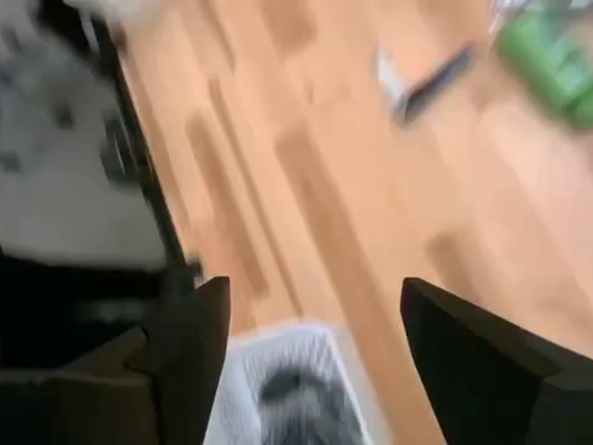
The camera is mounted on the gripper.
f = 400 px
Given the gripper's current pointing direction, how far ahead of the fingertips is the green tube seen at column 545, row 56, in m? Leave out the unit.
0.23
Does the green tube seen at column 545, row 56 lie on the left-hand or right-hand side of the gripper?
right
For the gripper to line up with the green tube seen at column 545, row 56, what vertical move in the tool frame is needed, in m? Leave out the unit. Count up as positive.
0.07
